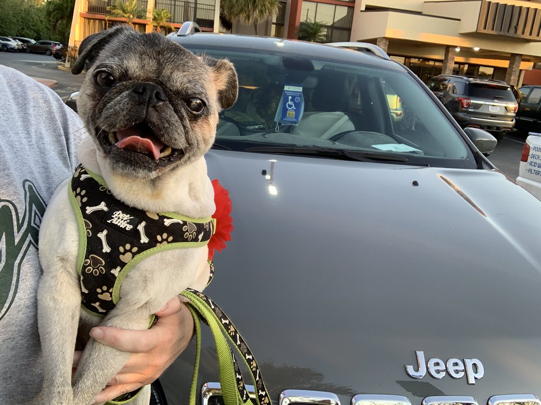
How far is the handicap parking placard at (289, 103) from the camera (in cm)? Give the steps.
Edges: (295, 86), (286, 125)
Physical span ≈ 28.6 cm
Span in the image = √((295 − 286)² + (125 − 86)²) = 40 px
Focal length ≈ 460 px
Distance = focal length × physical span / span in the image = 460 × 28.6 / 40 = 328.9 cm
